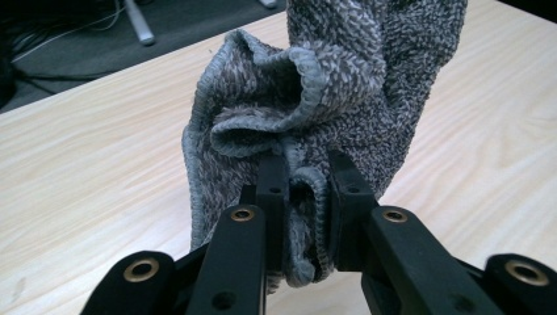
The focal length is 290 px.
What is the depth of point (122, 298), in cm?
5.2
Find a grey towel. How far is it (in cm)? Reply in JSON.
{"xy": [331, 93], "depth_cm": 8.6}
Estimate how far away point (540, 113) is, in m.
0.307
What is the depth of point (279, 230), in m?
0.080
